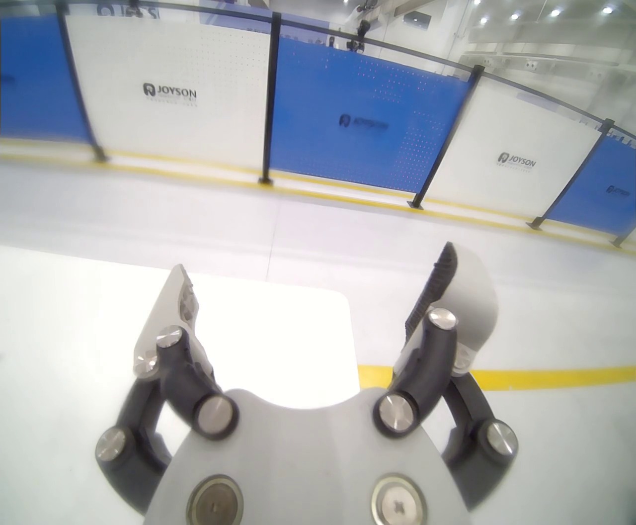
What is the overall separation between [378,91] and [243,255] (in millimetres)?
1533

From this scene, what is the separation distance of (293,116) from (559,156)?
245.4 centimetres

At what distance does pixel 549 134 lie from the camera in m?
1.94

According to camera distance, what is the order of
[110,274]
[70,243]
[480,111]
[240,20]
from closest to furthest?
[110,274] → [70,243] → [240,20] → [480,111]

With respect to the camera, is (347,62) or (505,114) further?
(505,114)

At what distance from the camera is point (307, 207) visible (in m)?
1.91

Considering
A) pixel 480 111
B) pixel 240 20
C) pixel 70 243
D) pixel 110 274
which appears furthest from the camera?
pixel 480 111

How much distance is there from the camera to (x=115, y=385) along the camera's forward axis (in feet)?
0.99

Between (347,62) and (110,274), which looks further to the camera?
(347,62)

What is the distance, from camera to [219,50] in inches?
61.03

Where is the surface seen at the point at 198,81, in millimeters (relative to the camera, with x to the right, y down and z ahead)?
(-846, -1214, 1664)

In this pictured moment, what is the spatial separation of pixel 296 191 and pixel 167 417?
6.230ft

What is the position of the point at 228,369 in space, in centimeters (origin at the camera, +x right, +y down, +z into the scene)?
(-12.8, 17.7, 34.8)

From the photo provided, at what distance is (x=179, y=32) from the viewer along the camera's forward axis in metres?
1.47

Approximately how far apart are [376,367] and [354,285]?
458mm

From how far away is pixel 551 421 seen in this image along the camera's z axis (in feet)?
3.21

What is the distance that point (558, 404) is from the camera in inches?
40.87

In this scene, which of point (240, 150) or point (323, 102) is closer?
point (323, 102)

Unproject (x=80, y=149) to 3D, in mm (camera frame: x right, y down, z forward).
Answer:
(-2064, -876, 1957)

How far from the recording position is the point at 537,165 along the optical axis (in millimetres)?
2123

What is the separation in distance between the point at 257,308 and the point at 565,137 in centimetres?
297.7

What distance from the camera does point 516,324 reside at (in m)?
1.36

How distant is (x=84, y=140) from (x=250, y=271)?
202.0 centimetres
